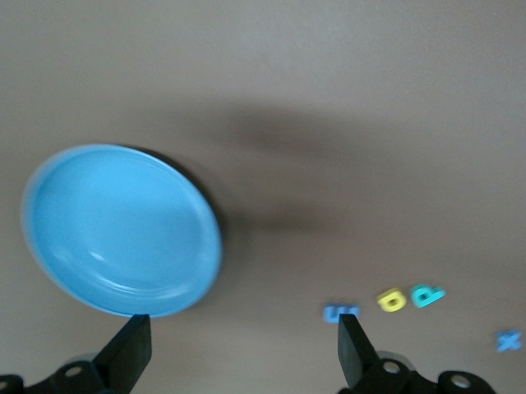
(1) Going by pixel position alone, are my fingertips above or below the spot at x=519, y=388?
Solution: above
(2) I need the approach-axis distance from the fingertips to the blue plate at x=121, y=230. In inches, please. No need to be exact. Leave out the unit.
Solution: 7
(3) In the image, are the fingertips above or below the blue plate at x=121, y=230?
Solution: below
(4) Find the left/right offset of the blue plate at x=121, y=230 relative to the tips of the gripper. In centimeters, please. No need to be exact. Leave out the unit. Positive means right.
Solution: -15
